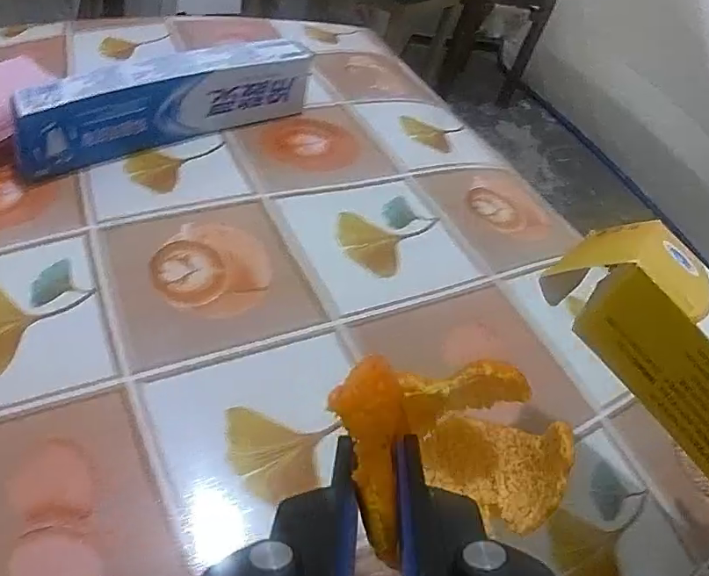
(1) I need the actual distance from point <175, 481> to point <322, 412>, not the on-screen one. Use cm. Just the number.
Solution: 6.8
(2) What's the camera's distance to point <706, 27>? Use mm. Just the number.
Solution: 1151
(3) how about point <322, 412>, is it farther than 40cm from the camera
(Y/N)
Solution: N.
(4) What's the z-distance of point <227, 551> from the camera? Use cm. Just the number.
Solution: 17.0
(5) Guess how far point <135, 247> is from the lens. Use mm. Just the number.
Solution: 259
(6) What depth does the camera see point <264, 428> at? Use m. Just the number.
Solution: 0.209
